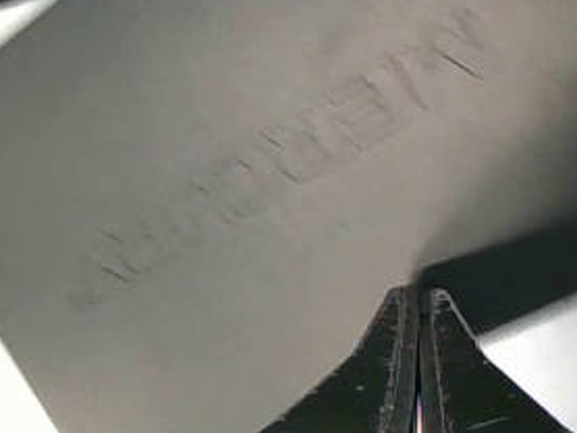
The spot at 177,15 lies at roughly 0.168 meters from the camera.
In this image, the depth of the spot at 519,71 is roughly 0.140 meters.
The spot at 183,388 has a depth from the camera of 0.190 meters.
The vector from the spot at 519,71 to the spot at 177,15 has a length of 0.070 meters.
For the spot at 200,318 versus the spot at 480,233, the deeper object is the spot at 200,318.
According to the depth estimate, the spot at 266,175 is 0.167 meters from the camera.
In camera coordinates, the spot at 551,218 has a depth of 0.144 meters.
